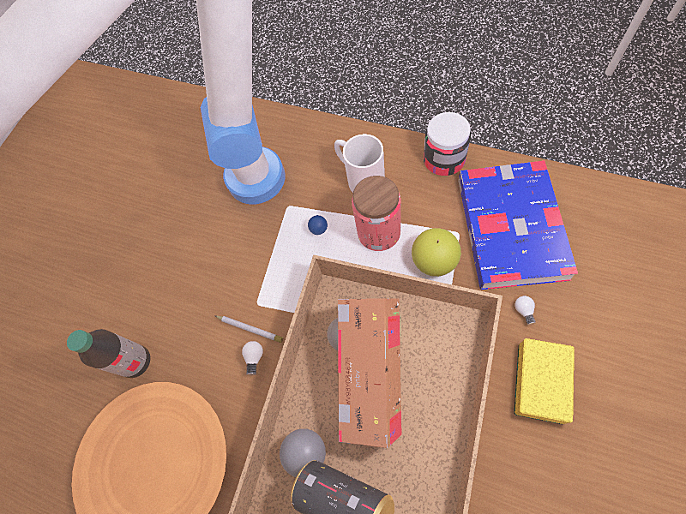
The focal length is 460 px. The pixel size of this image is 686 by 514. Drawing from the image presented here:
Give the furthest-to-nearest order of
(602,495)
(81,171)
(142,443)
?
(81,171) → (142,443) → (602,495)

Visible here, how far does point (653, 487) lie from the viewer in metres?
0.642

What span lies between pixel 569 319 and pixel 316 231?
443 millimetres

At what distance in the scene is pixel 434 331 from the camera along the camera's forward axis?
2.485 ft

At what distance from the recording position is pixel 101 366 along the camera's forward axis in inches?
27.29

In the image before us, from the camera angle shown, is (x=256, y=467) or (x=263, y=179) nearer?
(x=256, y=467)

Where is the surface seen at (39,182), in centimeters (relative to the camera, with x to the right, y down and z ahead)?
(-63.9, -15.6, 97.7)

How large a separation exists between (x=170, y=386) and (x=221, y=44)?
20.68 inches

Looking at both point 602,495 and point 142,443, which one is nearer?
point 602,495

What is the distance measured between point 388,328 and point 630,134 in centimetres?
149.2

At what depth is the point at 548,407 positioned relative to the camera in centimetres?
66.0

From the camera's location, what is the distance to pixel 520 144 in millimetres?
1691

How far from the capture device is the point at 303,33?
2035 millimetres

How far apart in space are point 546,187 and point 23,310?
3.186 feet

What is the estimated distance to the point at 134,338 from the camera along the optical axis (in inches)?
32.06

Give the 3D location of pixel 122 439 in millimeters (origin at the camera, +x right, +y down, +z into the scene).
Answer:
(-354, 292, 744)

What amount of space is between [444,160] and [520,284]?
251 mm

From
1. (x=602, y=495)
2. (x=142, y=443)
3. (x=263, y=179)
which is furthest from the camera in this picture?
(x=263, y=179)

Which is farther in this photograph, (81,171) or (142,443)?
(81,171)

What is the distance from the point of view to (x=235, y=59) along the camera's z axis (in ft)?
2.031

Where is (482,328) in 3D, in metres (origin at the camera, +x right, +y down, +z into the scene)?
(0.225, 0.116, 0.751)

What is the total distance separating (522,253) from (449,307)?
0.149 m

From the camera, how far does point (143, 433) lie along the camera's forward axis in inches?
29.28
